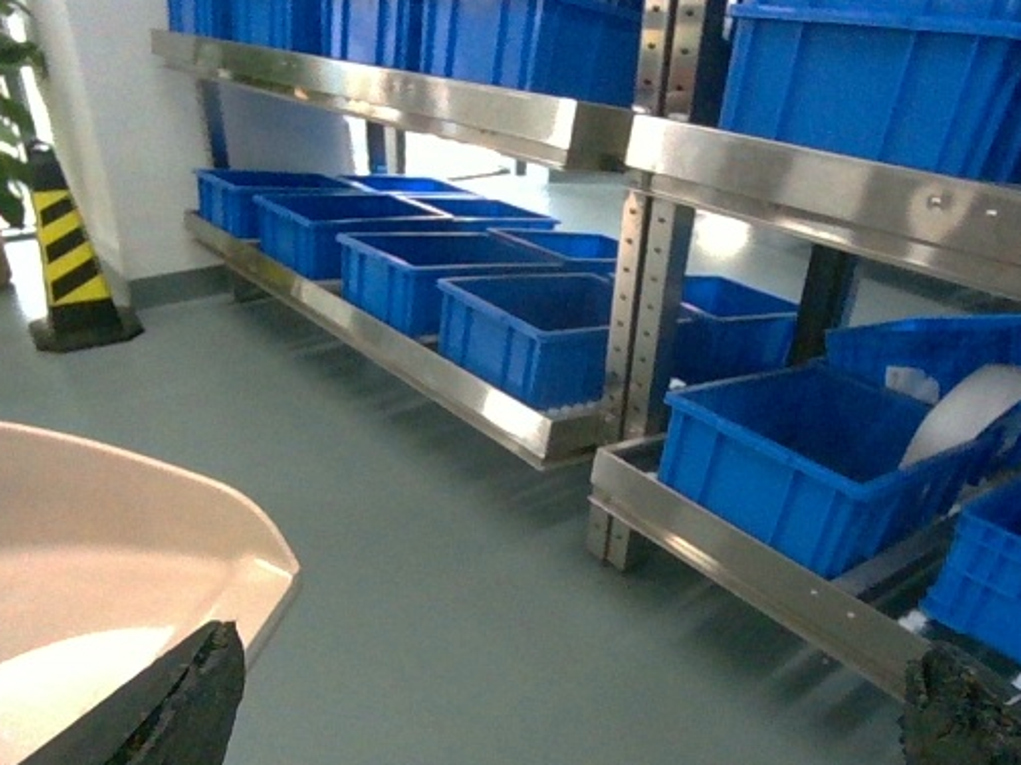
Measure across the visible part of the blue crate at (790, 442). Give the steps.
Real span ≈ 43.2 cm
Endpoints: (698, 388), (928, 523)
Apparent span = √((928 − 698)² + (523 − 388)²) = 267 px
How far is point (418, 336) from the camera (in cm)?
191.3
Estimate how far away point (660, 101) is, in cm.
124.1
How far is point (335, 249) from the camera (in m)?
2.242
